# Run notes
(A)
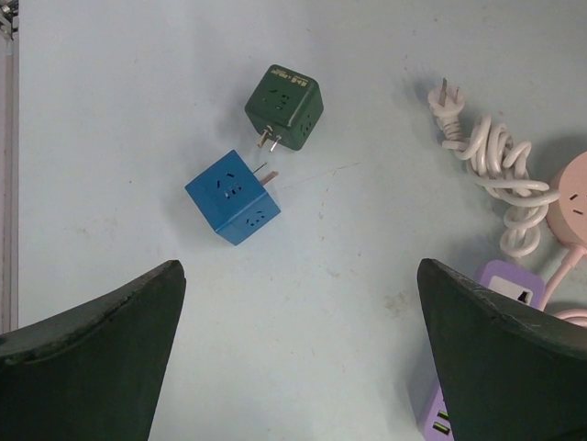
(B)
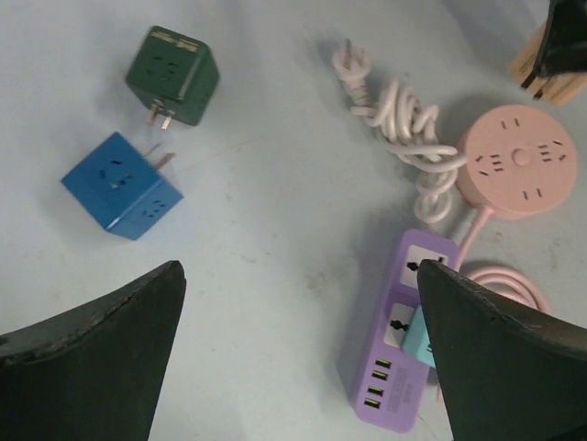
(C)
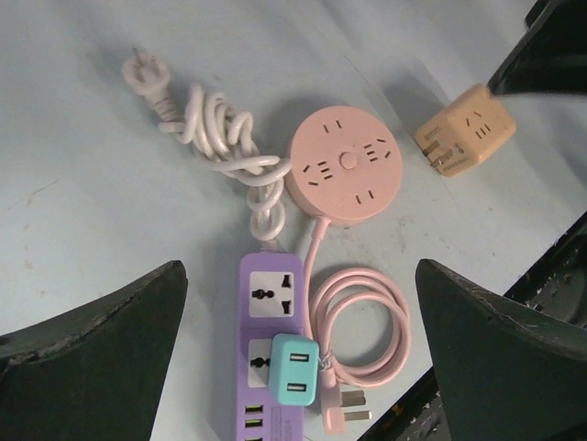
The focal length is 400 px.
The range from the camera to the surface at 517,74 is 251 millimetres.
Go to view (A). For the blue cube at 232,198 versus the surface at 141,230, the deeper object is the surface at 141,230.
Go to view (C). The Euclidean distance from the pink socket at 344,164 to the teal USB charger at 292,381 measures 175 millimetres.
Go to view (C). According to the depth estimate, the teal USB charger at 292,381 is 245 millimetres from the camera.
